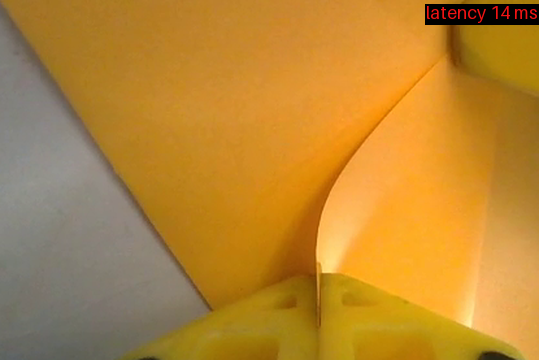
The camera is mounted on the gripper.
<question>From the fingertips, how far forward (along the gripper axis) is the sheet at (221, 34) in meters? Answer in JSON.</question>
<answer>{"result_m": 0.010}</answer>
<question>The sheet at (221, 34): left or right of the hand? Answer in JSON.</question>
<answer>{"result": "left"}</answer>
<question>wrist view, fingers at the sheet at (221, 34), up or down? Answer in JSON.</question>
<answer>{"result": "up"}</answer>
